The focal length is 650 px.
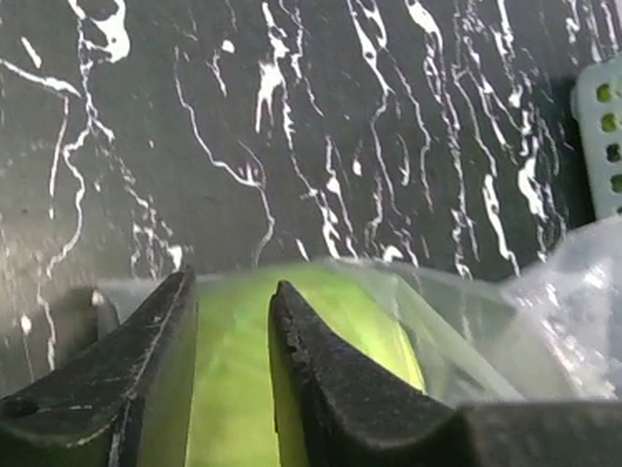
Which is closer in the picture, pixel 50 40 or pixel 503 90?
pixel 50 40

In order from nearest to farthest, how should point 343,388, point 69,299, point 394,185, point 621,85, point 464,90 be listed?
point 343,388, point 69,299, point 394,185, point 464,90, point 621,85

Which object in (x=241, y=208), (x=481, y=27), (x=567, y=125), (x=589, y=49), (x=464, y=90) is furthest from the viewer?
(x=589, y=49)

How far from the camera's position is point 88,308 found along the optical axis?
0.22 metres

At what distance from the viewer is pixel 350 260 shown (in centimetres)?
31.5

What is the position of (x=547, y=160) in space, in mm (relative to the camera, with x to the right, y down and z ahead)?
(165, -52, 475)

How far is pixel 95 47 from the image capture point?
0.23 meters

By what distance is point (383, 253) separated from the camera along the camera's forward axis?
1.093 ft

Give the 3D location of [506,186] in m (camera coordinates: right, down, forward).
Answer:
(0.123, -0.030, 0.430)

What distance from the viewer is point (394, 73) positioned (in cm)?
36.4

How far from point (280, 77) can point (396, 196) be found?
9.2cm

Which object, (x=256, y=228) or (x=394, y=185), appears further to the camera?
(x=394, y=185)

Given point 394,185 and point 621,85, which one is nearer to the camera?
point 394,185

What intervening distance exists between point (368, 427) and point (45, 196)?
0.17 m

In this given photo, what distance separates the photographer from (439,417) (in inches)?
3.04

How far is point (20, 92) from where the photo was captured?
0.692 feet

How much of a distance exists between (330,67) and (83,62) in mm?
135

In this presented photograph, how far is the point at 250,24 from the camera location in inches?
11.48

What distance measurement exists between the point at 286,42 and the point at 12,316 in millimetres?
179

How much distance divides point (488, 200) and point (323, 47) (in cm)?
15.1

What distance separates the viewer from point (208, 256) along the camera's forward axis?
25.7cm

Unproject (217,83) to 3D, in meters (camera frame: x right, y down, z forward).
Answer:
(-0.040, -0.064, 0.273)

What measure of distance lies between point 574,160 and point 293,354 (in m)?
0.45
